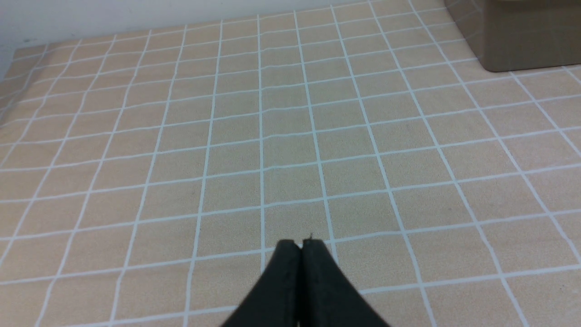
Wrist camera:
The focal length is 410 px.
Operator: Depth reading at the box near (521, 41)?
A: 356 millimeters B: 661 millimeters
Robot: A
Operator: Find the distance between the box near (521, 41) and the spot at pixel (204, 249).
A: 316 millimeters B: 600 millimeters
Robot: A
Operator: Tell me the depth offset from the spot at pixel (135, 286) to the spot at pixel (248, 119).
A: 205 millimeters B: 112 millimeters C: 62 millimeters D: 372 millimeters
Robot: B
